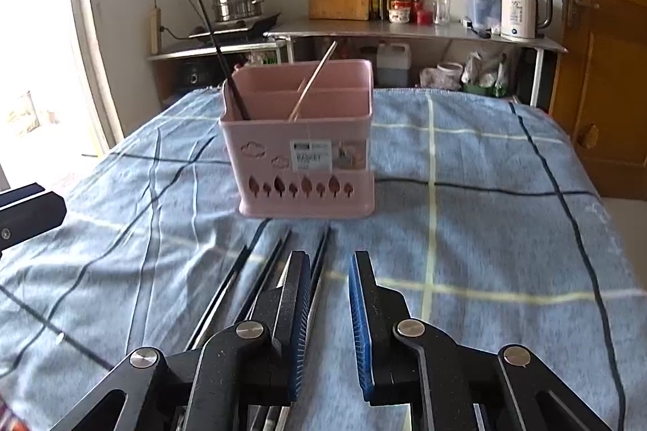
Planning a pinch grasp on the pink utensil basket near <305, 167>: how wide is it? Roughly is fine. Use a full sentence.
Answer:
From the image, the width of the pink utensil basket near <305, 167> is estimated at 14 centimetres.
In this image, which is closer: the pink utensil basket near <305, 167> or the kettle near <520, 23>? Use a full sentence.
Answer:
Between the pink utensil basket near <305, 167> and the kettle near <520, 23>, the lens is nearest to the pink utensil basket.
Distance from the kettle near <520, 23> to the pink utensil basket near <305, 167>? Roughly is fine. Reply in plain English.
Answer:
Straight-line distance, the pink utensil basket near <305, 167> to the kettle near <520, 23>: 115 centimetres.
